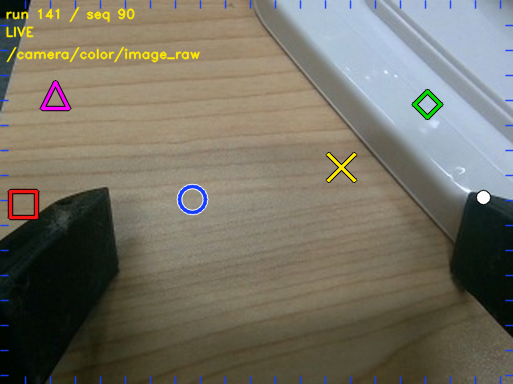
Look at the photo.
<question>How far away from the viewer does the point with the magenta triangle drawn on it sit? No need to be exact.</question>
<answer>About 12 cm.</answer>
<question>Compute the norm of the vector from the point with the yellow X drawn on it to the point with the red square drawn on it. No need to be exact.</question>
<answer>Roughly 10 cm in a straight line.</answer>
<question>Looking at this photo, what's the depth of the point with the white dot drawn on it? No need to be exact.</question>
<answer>Depth: 8 cm.</answer>
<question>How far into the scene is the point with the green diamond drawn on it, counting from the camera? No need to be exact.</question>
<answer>11 cm.</answer>
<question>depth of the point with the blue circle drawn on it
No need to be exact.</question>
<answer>The depth is 11 cm.</answer>
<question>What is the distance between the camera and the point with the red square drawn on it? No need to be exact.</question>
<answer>The depth is 10 cm.</answer>
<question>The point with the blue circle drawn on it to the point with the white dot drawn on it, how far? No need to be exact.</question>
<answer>About 7 cm apart.</answer>
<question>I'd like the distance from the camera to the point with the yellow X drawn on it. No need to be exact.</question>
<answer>I'd say 11 cm.</answer>
